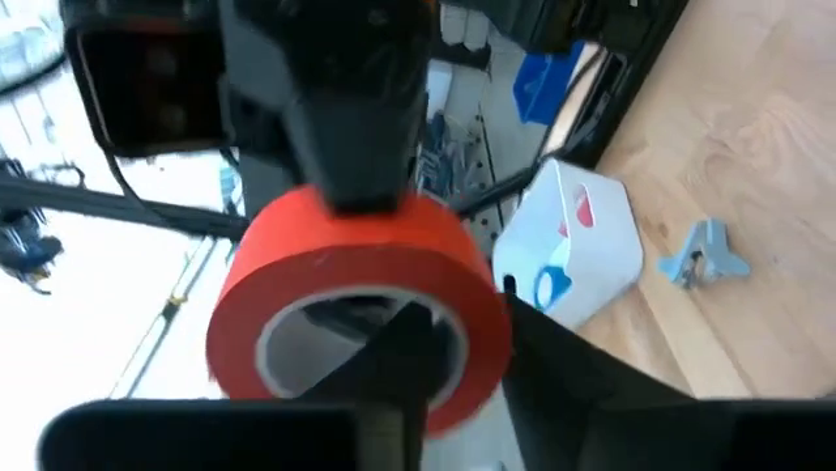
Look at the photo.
tool tip to the white oval plastic bin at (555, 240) along axis = 38.9 cm
the white oval plastic bin left/right of gripper = right
